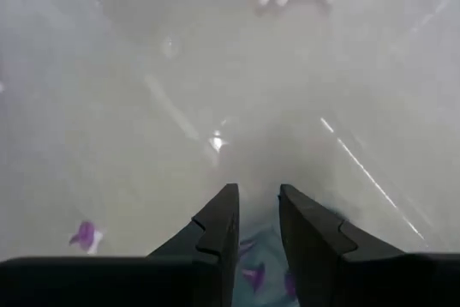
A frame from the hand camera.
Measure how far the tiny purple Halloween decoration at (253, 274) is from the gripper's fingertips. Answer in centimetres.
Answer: 16.9
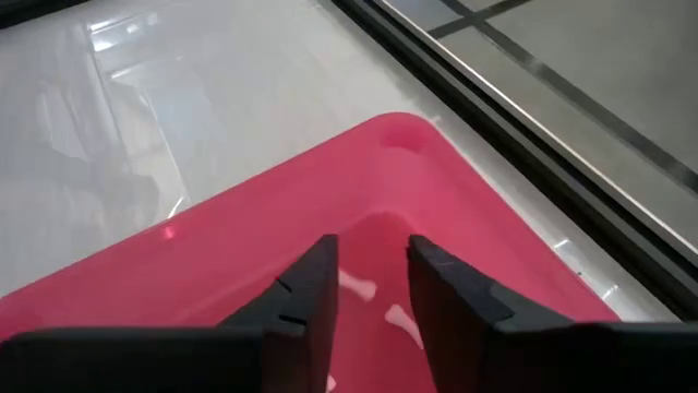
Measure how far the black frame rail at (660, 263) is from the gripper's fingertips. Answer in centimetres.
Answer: 15.1
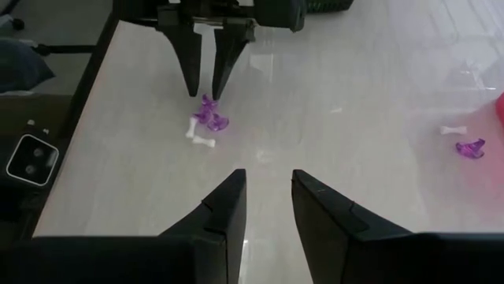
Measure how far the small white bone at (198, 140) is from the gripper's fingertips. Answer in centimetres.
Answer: 18.6
